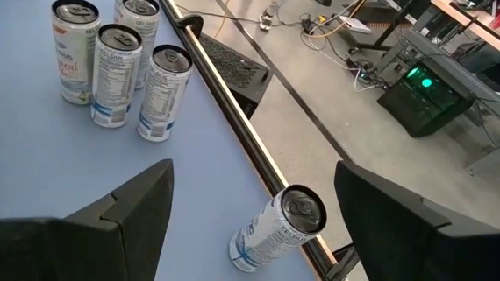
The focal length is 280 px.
How far is it from the fingertips to the slim blue-and-silver canned beverage at <289, 222>?
[A] 0.283 m
[B] 0.194 m
[C] 0.414 m
B
How far is it from the fingertips to the slim white can at <139, 17>?
[A] 0.800 m
[B] 0.376 m
B
How far is it from the fingertips to the silver can at <76, 21>?
[A] 0.352 m
[B] 0.623 m
A
